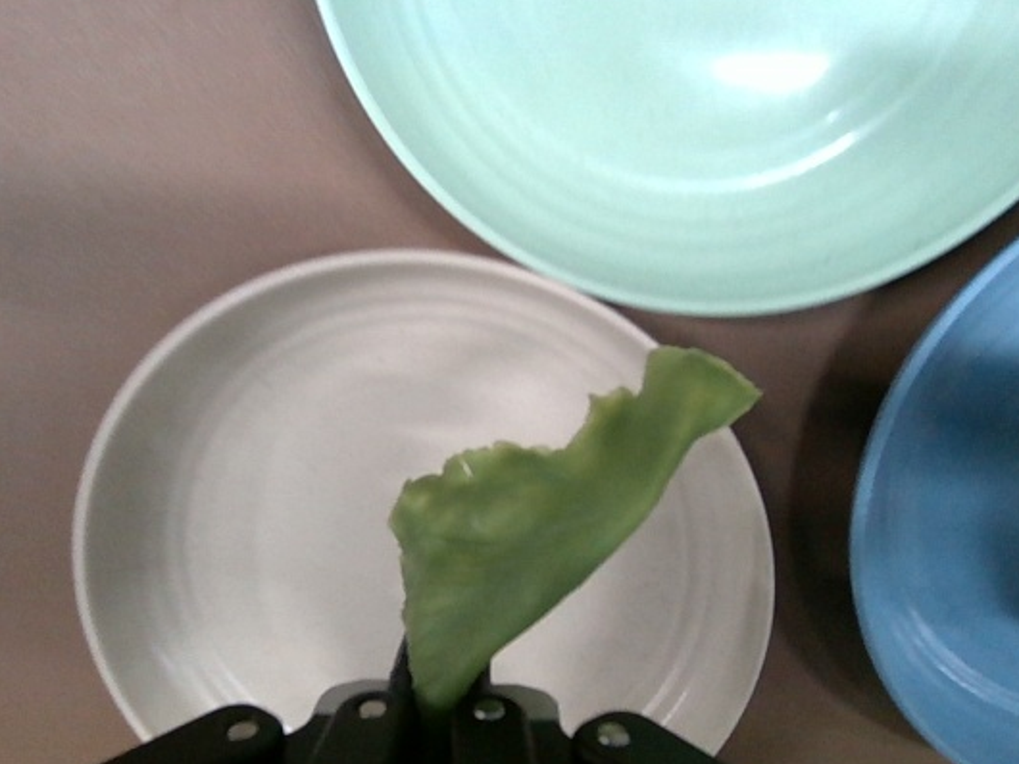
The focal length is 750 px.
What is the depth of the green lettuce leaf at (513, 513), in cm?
13.8
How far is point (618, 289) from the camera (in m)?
0.186
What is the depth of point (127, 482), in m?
0.213
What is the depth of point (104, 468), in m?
0.205
